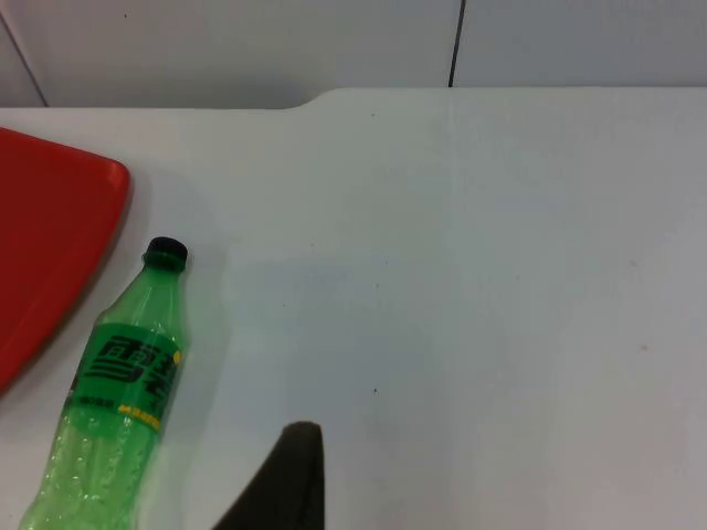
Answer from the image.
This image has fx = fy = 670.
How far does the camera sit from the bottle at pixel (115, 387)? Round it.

42 cm or so.

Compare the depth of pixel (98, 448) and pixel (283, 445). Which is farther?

Pixel (98, 448) is deeper.

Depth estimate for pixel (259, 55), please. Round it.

Depth: 62 cm.

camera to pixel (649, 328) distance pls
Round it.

Estimated at 51 cm.

